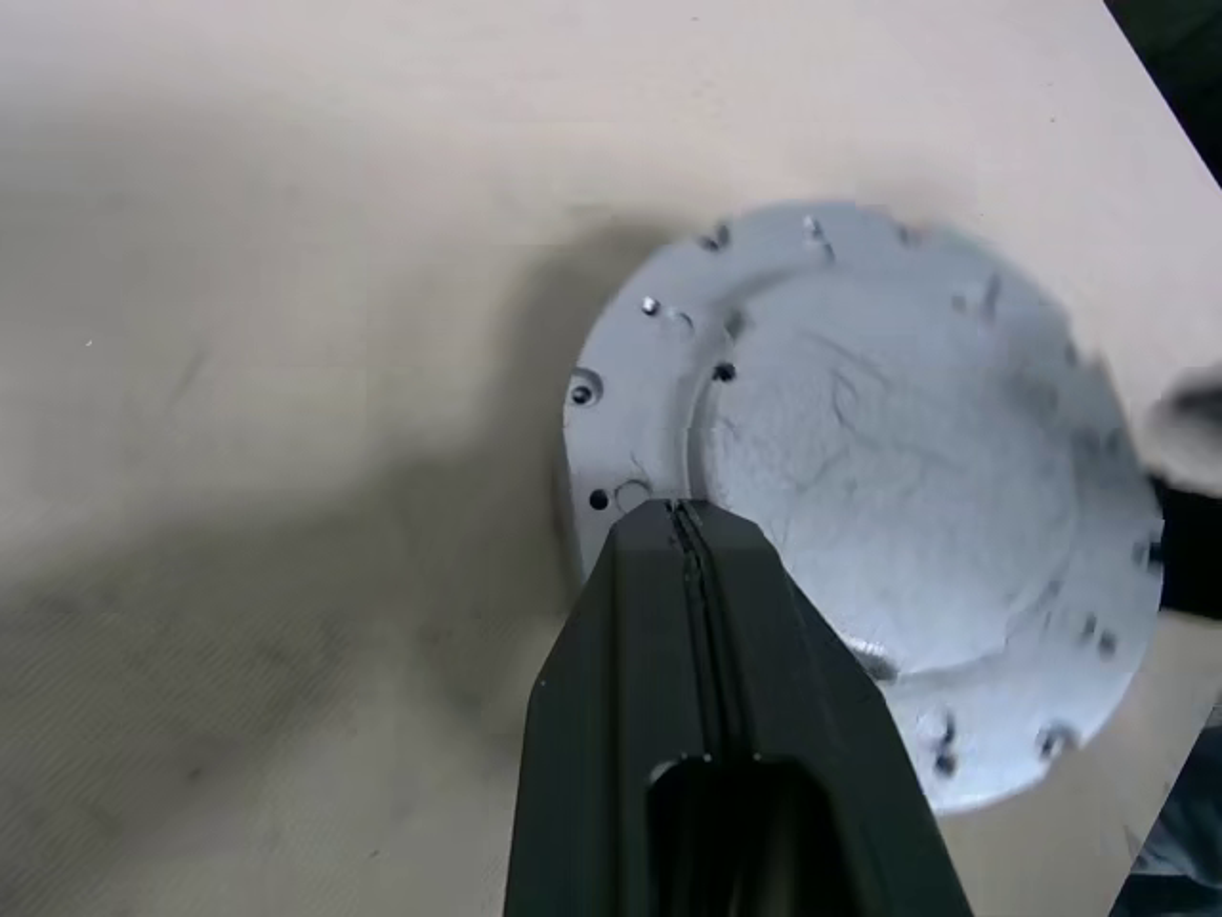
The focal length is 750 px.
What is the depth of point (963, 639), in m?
0.108
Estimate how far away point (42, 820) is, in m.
0.084
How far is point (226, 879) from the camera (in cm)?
9.1
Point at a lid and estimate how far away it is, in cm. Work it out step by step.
Position in the image: (896, 480)
Opposite edges: (611, 301), (1145, 651)
Size in pixels = √((1145 − 611)² + (651 − 301)²) = 638 px
True size ≈ 10.0 cm
Distance from the camera = focal length × true size / size in pixels = 750 × 10.0 / 638 = 11.8 cm
